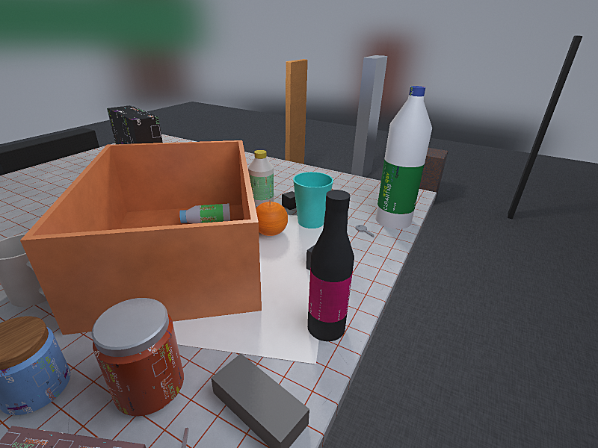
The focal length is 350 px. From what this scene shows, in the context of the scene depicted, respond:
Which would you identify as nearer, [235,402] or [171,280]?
[235,402]

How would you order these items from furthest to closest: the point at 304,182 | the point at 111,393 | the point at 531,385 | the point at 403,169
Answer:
the point at 531,385
the point at 304,182
the point at 403,169
the point at 111,393

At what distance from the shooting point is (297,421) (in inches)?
15.23

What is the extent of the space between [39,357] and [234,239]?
264mm

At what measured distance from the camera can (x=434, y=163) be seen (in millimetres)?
2756

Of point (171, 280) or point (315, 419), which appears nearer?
point (315, 419)

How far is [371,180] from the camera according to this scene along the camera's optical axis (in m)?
1.08

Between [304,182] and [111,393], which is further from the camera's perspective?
[304,182]

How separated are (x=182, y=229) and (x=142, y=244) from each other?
5.8 cm

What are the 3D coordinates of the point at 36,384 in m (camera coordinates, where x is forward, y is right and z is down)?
(0.403, -0.306, 0.187)

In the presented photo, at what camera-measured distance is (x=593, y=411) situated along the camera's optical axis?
136.5cm

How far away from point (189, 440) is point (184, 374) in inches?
3.60

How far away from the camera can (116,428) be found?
15.96 inches

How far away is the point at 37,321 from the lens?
0.42 metres

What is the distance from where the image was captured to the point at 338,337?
52.8 centimetres

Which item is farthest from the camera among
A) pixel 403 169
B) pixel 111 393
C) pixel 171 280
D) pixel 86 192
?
pixel 403 169

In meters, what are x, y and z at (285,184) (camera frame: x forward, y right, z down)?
(1.031, -0.041, -0.117)

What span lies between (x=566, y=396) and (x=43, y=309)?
1829 mm

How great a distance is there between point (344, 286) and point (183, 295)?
0.806ft

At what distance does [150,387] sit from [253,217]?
24.7 centimetres

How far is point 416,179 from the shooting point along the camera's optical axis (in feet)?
2.51

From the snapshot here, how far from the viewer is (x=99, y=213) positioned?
67.7 centimetres

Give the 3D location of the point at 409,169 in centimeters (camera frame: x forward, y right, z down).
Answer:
(74.6, 23.8, -11.9)
